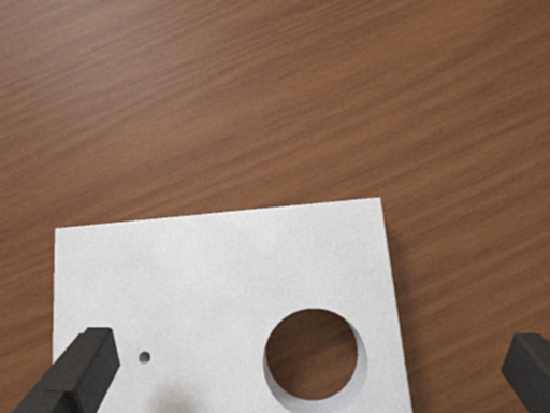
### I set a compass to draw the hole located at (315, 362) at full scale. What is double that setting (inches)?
1.4 inches

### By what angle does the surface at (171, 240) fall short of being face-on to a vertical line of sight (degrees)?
0 deg

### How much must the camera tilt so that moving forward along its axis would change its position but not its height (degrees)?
80 deg

